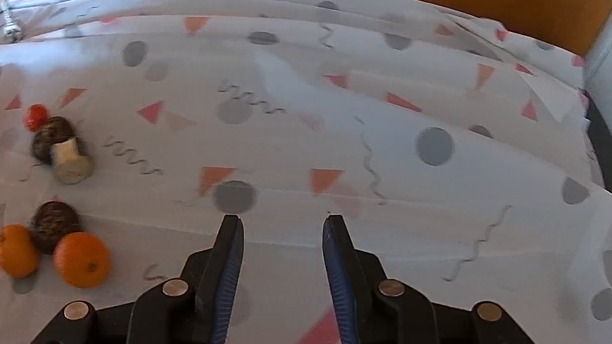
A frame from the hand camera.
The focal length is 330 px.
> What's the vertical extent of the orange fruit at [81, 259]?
approx. 0.033 metres
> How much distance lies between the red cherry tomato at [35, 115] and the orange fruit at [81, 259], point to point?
approx. 0.167 metres
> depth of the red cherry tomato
approx. 0.256 metres
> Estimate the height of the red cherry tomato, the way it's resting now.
approx. 0.024 metres
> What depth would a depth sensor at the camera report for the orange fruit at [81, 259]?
approx. 0.176 metres
